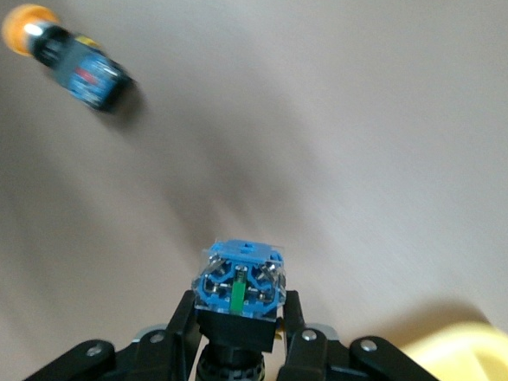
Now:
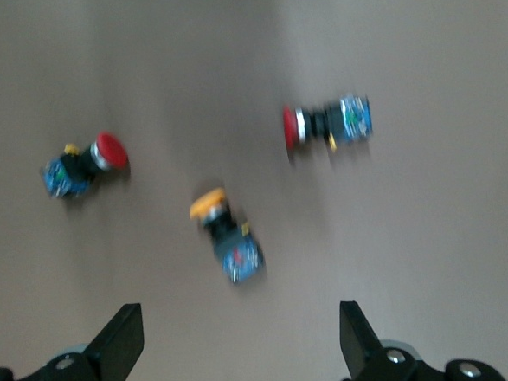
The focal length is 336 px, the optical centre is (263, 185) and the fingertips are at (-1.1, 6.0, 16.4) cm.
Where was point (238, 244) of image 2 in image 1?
[81, 57]
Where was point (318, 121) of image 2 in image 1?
out of view
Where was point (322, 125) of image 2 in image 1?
out of view
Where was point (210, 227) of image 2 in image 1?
[38, 48]
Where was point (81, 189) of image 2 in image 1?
out of view
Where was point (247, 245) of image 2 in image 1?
[94, 57]
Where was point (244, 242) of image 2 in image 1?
[89, 53]
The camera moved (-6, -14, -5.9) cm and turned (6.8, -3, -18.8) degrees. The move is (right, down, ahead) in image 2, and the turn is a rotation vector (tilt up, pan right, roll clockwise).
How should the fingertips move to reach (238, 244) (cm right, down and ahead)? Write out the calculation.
Match in image 1: (81, 57)
Lens distortion: small
Without the rotation = (81, 57) rotated by (-6.8, 3, 18.8) degrees = (151, 58)
Parallax in y = 58 - 244 = -186 px
Pixels from centre = 58 - 185 = -127 px
Depth = (focal length × move down - pixels from centre × move ahead) / parallax = (336 × (-14) - (-127) × (-5.9)) / (-186) = (-4704 - 749.3) / (-186) = -5453.3 / (-186) = 29.3 cm
Right of the camera = (x - centre x) × depth / focal length = (238 - 263) × 29.3 / 336 = -2.2 cm
Down from the camera = (y - centre y) × depth / focal length = (244 - 185) × 29.3 / 336 = 5.1 cm
Offset = (right, down, depth) - fingertips = (-2.2, 5.1, 29.3) - (-1.1, 6.0, 16.4) = (-1.1, -0.9, 12.9) cm
If I closed now, would that point be between the fingertips? no
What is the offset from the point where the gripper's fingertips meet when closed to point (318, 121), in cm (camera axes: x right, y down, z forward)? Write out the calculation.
Match in image 1: out of view, so can't triangulate
Depth ≈ 29.8 cm
Right of the camera = (x - centre x) × depth / focal length = (318 - 263) × 29.8 / 336 = 4.9 cm
Down from the camera = (y - centre y) × depth / focal length = (121 - 185) × 29.8 / 336 = -5.7 cm
Offset = (right, down, depth) - fingertips = (4.9, -5.7, 29.8) - (-1.1, 6.0, 16.4) = (6.0, -11.7, 13.4) cm
If I closed now, would that point be between the fingertips? no
